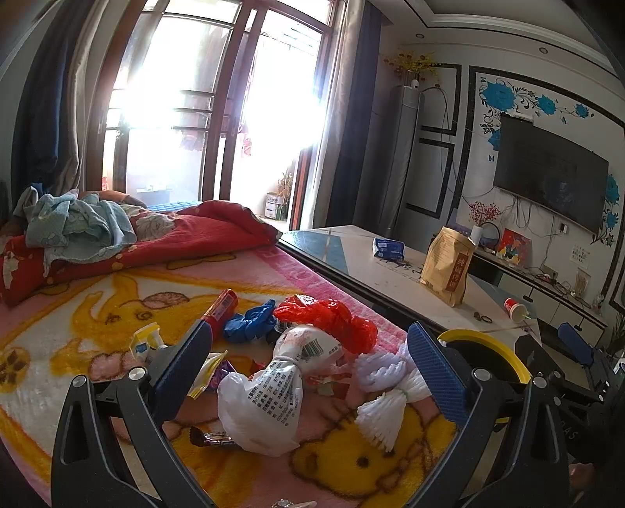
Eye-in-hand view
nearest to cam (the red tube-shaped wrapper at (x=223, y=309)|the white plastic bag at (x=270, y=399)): white plastic bag
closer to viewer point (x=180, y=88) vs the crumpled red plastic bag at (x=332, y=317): crumpled red plastic bag at (x=332, y=317)
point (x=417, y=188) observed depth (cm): 231.2
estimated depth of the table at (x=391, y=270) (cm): 98.9
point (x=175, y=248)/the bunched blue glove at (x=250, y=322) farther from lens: point (x=175, y=248)
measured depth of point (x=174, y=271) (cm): 42.0
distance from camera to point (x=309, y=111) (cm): 181.3
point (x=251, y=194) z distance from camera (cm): 280.7
